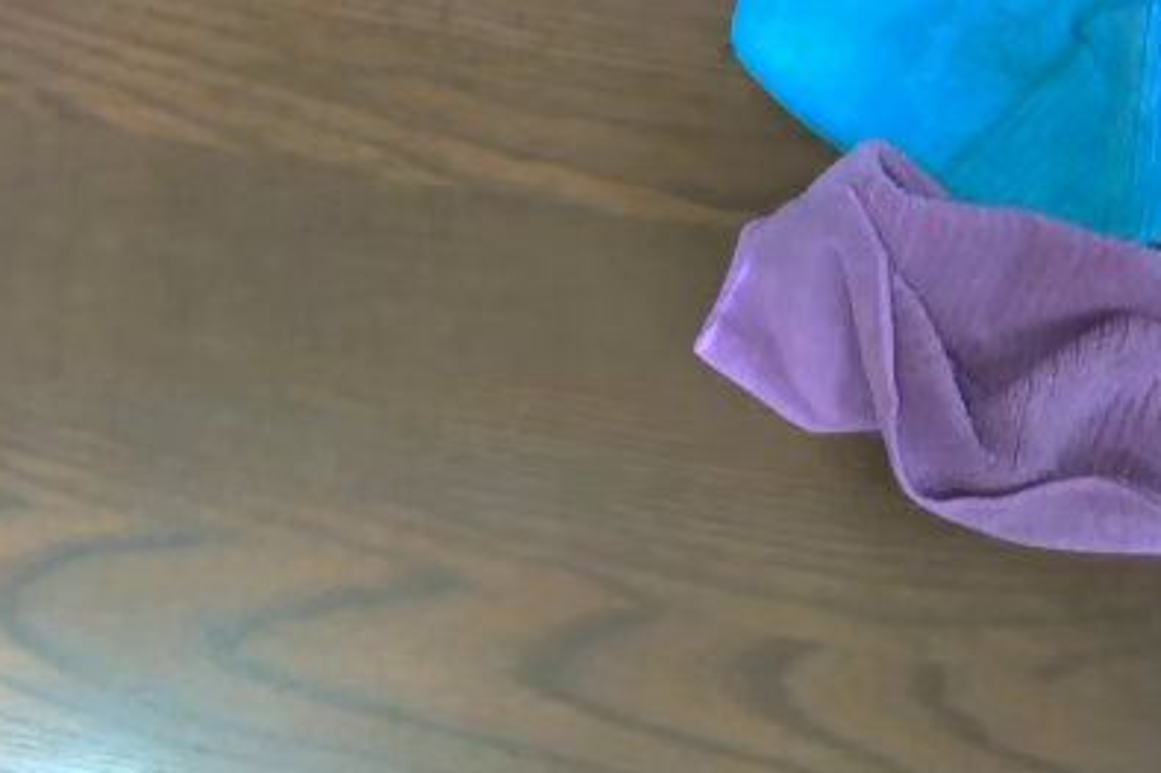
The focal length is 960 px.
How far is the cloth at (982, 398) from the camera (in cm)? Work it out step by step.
Physical span: about 12.7 cm
Edges: (943, 515), (1045, 218)
Apparent span = sqrt((1045 - 943)^2 + (515 - 218)^2) = 314 px
Depth = focal length * physical span / apparent span = 960 * 12.7 / 314 = 38.8 cm
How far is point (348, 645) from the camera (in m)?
0.410
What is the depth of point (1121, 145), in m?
0.390
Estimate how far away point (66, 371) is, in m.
0.424
